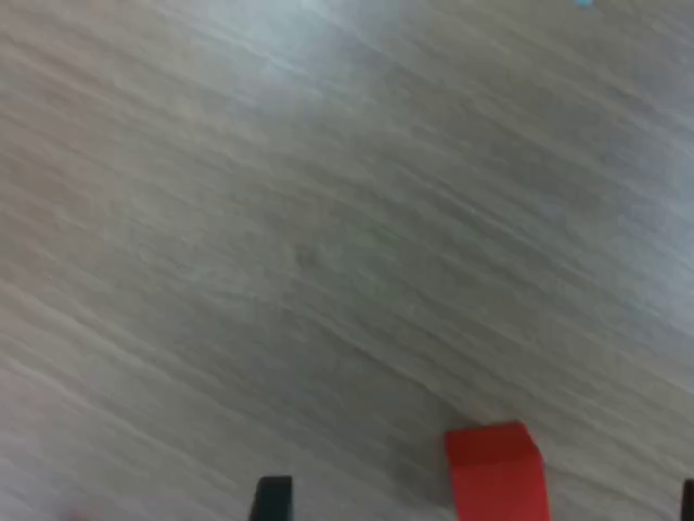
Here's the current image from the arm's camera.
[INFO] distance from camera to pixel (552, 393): 20.9 cm
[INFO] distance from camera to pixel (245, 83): 20.1 cm
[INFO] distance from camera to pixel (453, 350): 20.8 cm
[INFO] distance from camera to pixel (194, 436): 21.5 cm
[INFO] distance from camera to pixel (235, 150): 20.4 cm
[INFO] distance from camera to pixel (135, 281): 21.0 cm
